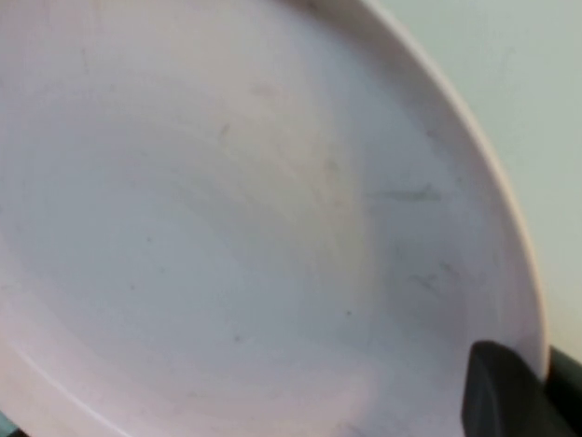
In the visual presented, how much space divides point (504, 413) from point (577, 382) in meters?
0.02

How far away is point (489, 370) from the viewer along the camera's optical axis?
100mm

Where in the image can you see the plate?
(226,209)

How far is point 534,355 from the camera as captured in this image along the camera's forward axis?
0.10 m

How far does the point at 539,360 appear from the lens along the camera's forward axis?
102 mm

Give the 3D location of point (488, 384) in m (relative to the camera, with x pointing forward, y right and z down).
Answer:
(0.098, 0.034, 0.029)

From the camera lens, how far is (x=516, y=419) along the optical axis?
8.4cm

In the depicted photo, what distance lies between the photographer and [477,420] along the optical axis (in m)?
0.10

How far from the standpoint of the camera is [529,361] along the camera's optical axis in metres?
0.10

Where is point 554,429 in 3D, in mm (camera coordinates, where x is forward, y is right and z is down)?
(81, 37, 30)

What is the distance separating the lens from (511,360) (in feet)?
0.33

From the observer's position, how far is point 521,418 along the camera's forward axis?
8.4 cm
